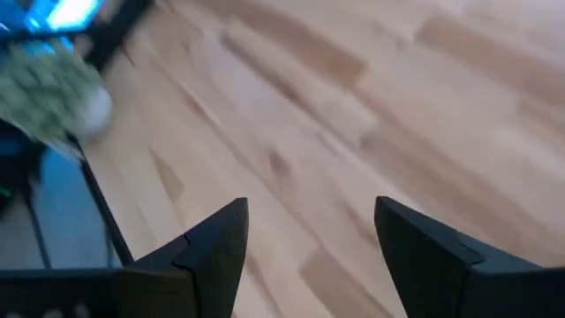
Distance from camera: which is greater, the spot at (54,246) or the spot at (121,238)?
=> the spot at (54,246)
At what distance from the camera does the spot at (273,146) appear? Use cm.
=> 35.0 centimeters
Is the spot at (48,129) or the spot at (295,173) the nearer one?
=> the spot at (295,173)
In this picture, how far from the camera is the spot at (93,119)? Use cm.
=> 48.6 centimeters
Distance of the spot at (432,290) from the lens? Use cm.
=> 7.1 centimeters
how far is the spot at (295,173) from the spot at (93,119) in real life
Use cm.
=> 38.6 centimeters
